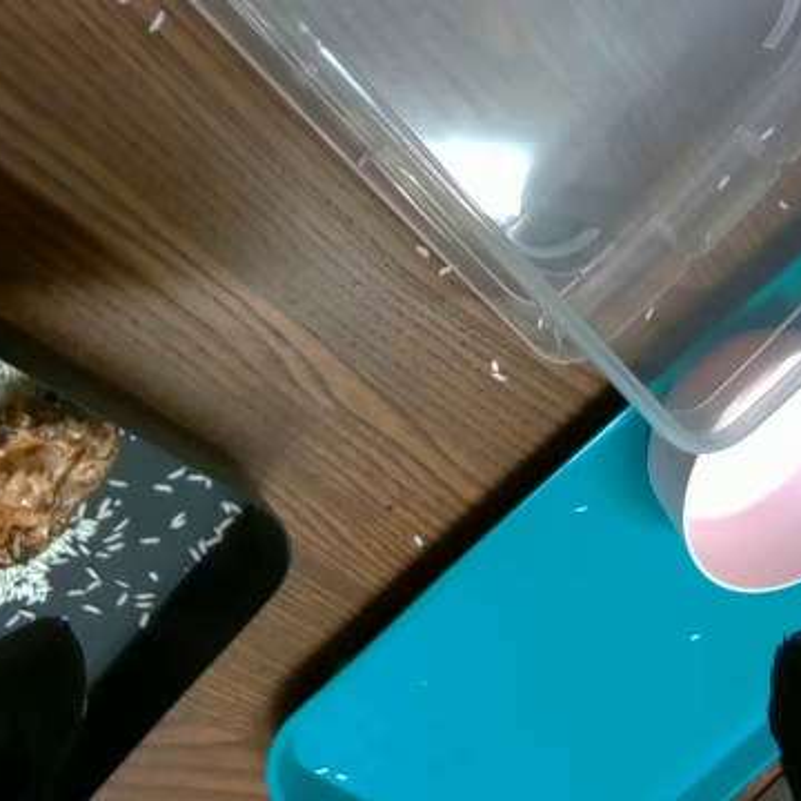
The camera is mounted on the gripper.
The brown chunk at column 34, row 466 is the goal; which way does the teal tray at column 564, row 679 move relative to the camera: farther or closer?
closer
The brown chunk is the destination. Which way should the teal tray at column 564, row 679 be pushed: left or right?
left
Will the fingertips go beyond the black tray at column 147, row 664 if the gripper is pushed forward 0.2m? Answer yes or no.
yes
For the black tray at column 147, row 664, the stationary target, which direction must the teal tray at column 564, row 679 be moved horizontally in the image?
left
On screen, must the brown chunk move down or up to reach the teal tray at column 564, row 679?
down
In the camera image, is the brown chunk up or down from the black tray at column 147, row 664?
up
